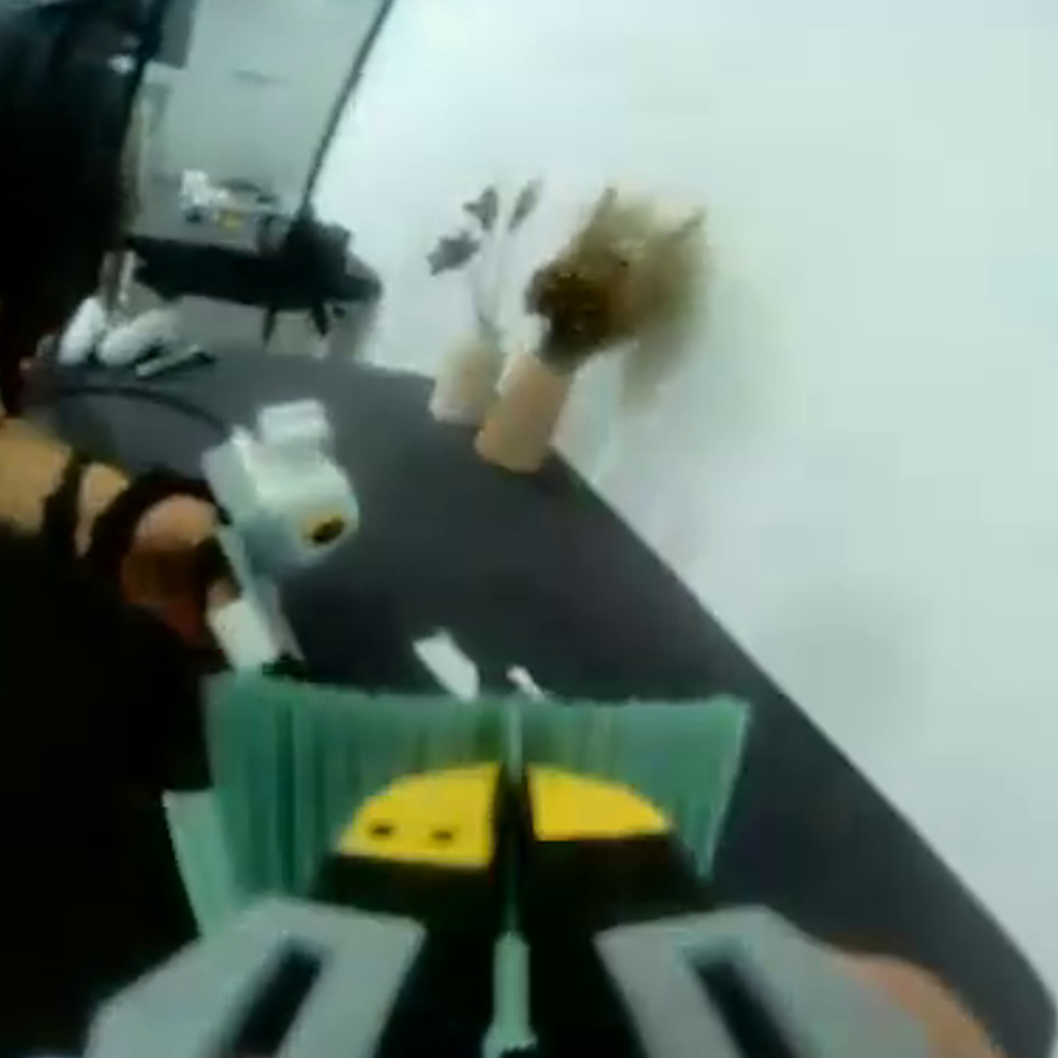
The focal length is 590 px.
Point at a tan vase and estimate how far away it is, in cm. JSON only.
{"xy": [517, 435], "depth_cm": 70.0}
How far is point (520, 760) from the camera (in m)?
0.114
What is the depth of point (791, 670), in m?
0.532
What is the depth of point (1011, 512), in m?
0.368
